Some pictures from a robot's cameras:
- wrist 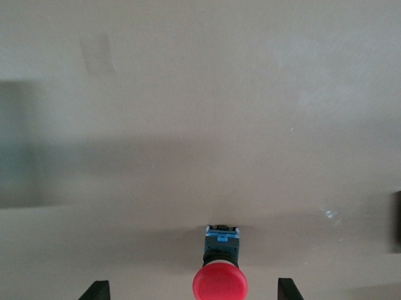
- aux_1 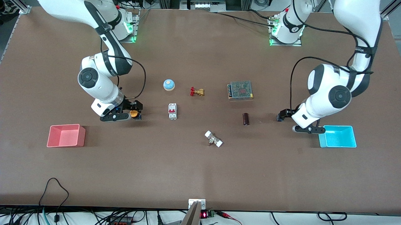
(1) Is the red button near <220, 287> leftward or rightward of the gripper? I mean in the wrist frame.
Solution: right
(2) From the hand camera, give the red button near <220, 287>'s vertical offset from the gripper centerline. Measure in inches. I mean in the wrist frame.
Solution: 0.7 down
